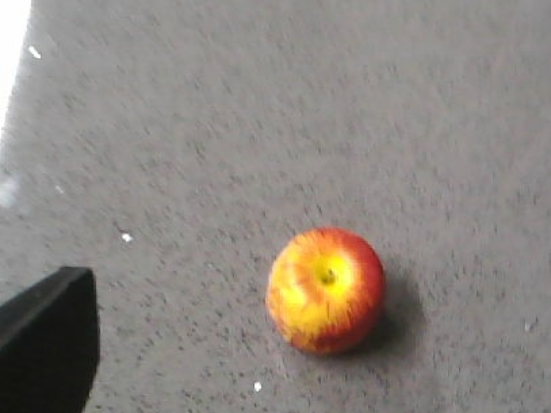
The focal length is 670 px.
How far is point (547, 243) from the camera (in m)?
0.482
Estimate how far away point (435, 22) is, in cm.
61.7
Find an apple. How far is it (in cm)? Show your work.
Location: (326, 290)
Edges: (315, 353), (336, 227)
Apparent size = sqrt((336 - 315)^2 + (353 - 227)^2) = 128 px
Physical size ≈ 7.4 cm
Distance = focal length * physical size / apparent size = 670 * 7.4 / 128 = 38.7 cm
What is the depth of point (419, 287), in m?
0.455
